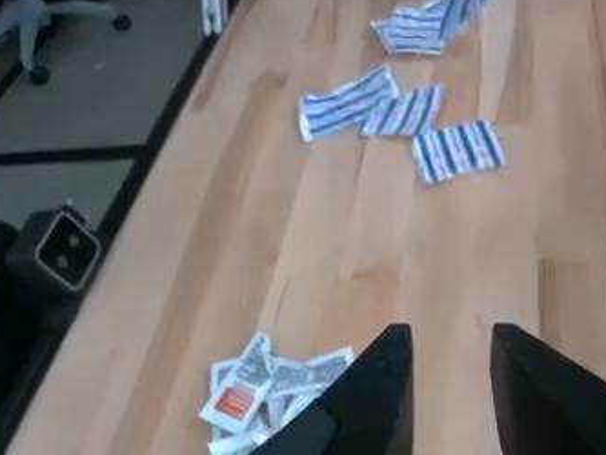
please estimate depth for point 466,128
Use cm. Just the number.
44.8

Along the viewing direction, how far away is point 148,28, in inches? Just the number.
102.7

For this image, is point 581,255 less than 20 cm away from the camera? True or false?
false

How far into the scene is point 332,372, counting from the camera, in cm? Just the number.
33.9

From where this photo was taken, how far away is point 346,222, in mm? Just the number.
424

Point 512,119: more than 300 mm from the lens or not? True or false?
true

